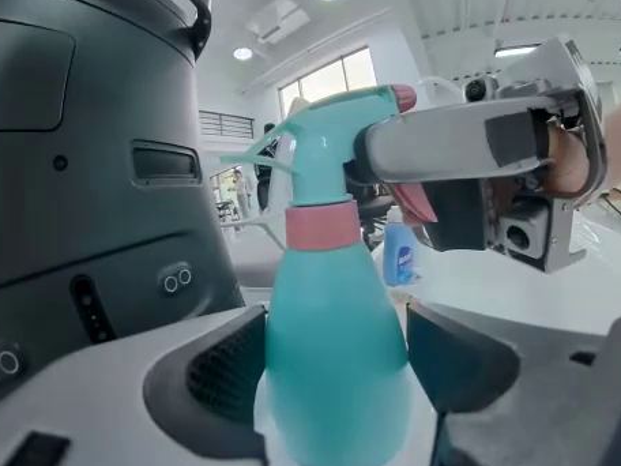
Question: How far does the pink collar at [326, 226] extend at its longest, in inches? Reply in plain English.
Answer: The maximum extent of the pink collar at [326, 226] is roughly 1.4in.

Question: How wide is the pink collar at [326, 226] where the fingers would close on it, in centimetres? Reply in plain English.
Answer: Width-wise, the pink collar at [326, 226] comes in at 2.1cm.

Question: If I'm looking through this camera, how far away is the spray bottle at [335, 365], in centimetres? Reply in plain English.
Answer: The spray bottle at [335, 365] is at a depth of 8.3cm.

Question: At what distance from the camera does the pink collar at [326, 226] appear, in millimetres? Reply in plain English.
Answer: Looking through the camera, the pink collar at [326, 226] is about 96mm away.

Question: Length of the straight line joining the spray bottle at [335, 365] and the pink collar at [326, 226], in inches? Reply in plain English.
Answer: The segment joining the spray bottle at [335, 365] and the pink collar at [326, 226] has a length of 2.7in.

